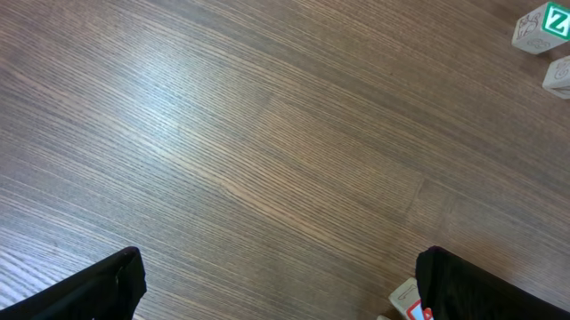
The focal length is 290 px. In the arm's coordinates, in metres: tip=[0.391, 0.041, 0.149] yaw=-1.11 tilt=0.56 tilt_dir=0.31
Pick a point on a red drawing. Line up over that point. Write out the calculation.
Red drawing: at (529, 21)
Going straight down, the gripper lands at: (266, 216)
Offset right in the picture: about 0.250 m
Offset up in the picture: about 0.189 m
Picture right, in the arm's axes = (cos(yaw), sin(yaw)) = (cos(-1.11), sin(-1.11)) = (0.445, -0.896)
Picture up, in the arm's axes = (-sin(yaw), cos(yaw)) = (0.896, 0.445)
Move = offset right * picture right + offset up * picture up = 0.250 * (0.445, -0.896) + 0.189 * (0.896, 0.445) = (0.281, -0.140) m
New position = tip + move = (0.391, 0.041) + (0.281, -0.140) = (0.672, -0.099) m
Distance to move = sqrt(0.281^2 + (-0.140)^2) = 0.314 m
Lined up before moving (within 0.02 m)? 0.314 >= 0.02, so no
